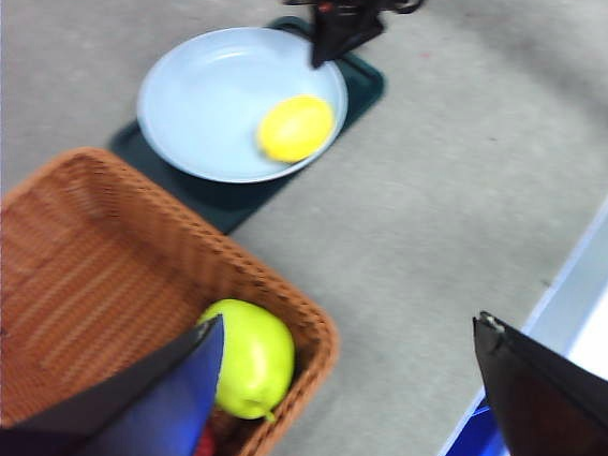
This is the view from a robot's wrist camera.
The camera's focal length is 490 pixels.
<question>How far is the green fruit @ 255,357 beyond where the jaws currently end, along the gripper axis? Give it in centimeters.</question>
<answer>The green fruit @ 255,357 is 16.9 cm ahead.</answer>
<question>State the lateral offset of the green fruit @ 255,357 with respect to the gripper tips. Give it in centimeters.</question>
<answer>It comes to 6.4 cm left.</answer>
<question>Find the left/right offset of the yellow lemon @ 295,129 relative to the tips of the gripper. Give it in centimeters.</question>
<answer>Probably 5.4 cm left.</answer>
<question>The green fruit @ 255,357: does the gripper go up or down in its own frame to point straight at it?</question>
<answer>Go down.</answer>
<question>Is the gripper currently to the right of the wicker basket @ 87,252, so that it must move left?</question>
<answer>yes</answer>
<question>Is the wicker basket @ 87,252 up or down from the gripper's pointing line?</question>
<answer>Go down.</answer>
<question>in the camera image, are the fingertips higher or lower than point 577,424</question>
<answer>The fingertips are higher in the camera image.</answer>
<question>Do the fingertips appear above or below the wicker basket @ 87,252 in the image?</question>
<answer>In the image, the fingertips are below the wicker basket @ 87,252.</answer>
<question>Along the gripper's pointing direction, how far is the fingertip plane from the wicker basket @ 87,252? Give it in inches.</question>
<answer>About 11.7 in along the axis.</answer>
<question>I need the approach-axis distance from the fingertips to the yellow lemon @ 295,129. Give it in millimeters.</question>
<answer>The yellow lemon @ 295,129 is 365 mm ahead.</answer>
